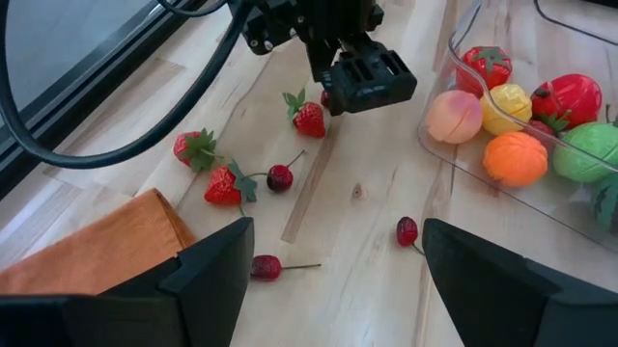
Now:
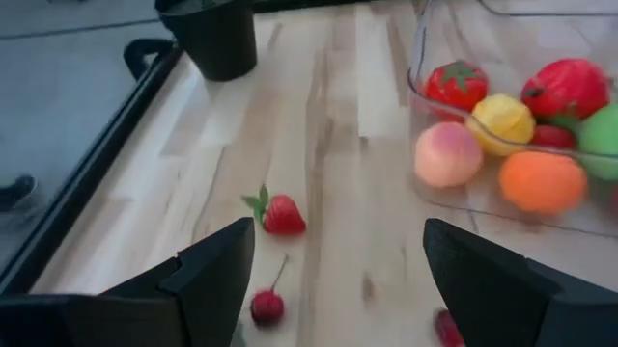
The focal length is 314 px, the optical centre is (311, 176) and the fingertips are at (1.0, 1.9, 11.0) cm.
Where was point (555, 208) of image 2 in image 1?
[515, 183]
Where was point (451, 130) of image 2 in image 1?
[465, 100]
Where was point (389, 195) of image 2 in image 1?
[397, 133]
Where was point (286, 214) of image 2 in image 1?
[313, 118]
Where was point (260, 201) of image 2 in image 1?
[297, 101]
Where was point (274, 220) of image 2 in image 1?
[304, 118]
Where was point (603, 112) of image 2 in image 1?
[584, 126]
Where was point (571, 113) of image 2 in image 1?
[562, 118]
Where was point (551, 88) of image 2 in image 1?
[557, 94]
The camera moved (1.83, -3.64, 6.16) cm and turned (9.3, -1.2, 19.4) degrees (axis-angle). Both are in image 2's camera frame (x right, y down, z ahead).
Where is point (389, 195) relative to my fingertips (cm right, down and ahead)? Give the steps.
In image 1: (397, 133)
Lens distortion: small
Without the rotation = (397, 133) rotated by (-9.3, 1.2, -19.4) degrees = (392, 156)
Shift in y = 156 − 195 = -39 px
Pixels from centre = 156 − 176 = -20 px
Depth = (focal length × move down − pixels from centre × move ahead) ÷ shift = (314 × (-3.64) − (-20) × 6.16) ÷ (-39) = (-1142.96 − (-123.2)) ÷ (-39) = -1019.76 ÷ (-39) = 26.1 cm
Right of the camera = (x − centre x) × depth ÷ focal length = (389 − 311) × 26.1 ÷ 314 = 6.5 cm
Down from the camera = (y − centre y) × depth ÷ focal length = (195 − 176) × 26.1 ÷ 314 = 1.6 cm
From the fingertips = (right, down, depth) − fingertips = (6.5, 1.6, 26.1) − (1.0, 1.9, 11.0) = (5.5, -0.3, 15.1) cm
If I closed now, would that point be between the fingertips? no
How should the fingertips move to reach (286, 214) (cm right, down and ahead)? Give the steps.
In image 1: (313, 118)
Lens distortion: small
Without the rotation = (313, 118) rotated by (-9.3, 1.2, -19.4) degrees = (309, 170)
Shift in y = 170 − 214 = -44 px
Pixels from centre = 170 − 176 = -6 px
Depth = (focal length × move down − pixels from centre × move ahead) ÷ shift = (314 × (-3.64) − (-6) × 6.16) ÷ (-44) = (-1142.96 − (-36.96)) ÷ (-44) = -1106 ÷ (-44) = 25.1 cm
Right of the camera = (x − centre x) × depth ÷ focal length = (286 − 311) × 25.1 ÷ 314 = -2.0 cm
Down from the camera = (y − centre y) × depth ÷ focal length = (214 − 176) × 25.1 ÷ 314 = 3.0 cm
From the fingertips = (right, down, depth) − fingertips = (-2.0, 3.0, 25.1) − (1.0, 1.9, 11.0) = (-3.0, 1.1, 14.1) cm
If I closed now, would that point be between the fingertips? no
